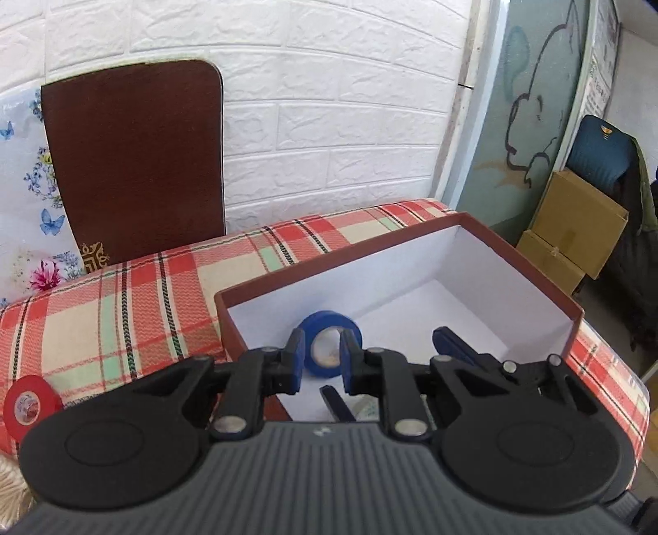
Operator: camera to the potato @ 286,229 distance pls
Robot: I can't spot any potato.
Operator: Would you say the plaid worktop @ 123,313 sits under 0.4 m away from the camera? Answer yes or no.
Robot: yes
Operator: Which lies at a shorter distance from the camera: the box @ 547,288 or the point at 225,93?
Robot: The box @ 547,288 is closer.
